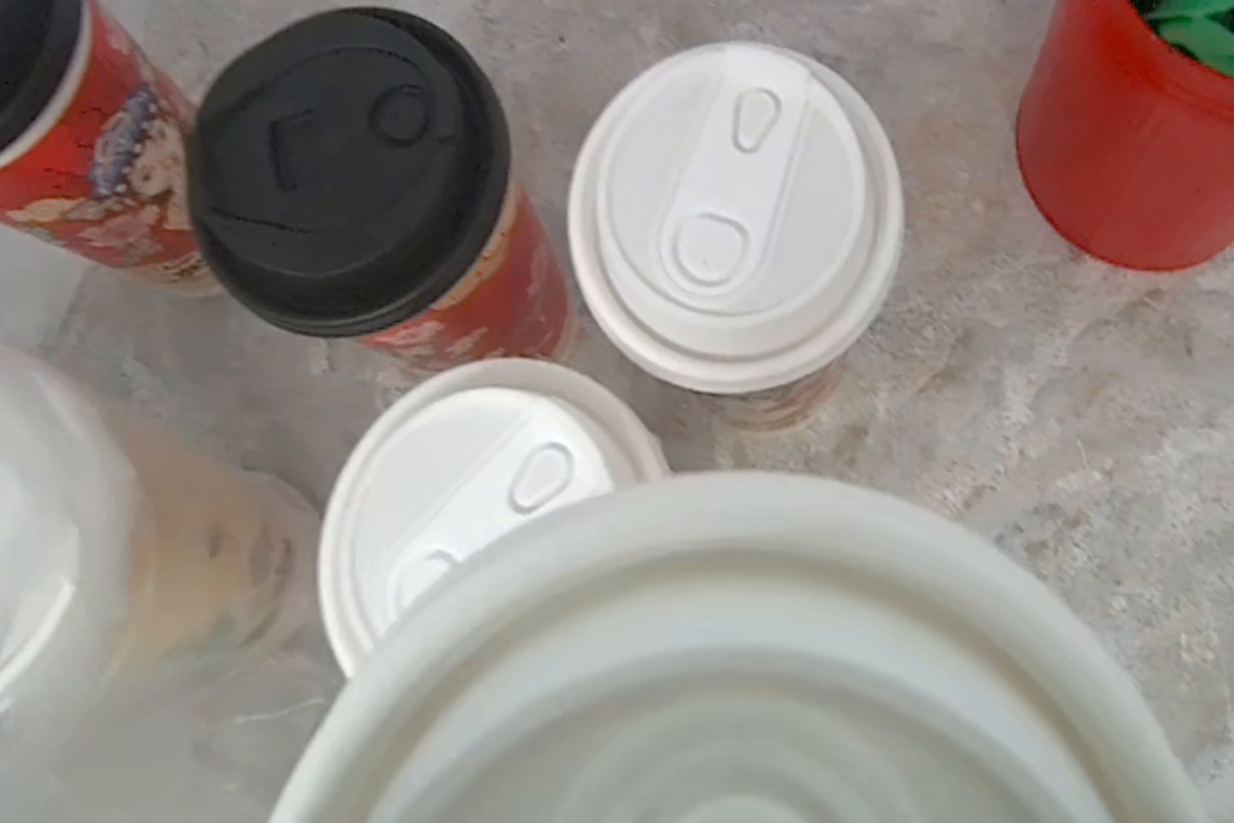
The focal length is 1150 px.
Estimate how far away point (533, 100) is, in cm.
51.6
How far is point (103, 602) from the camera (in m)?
0.299
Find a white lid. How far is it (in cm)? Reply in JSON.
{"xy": [730, 203], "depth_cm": 30.1}
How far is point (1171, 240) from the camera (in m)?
0.440
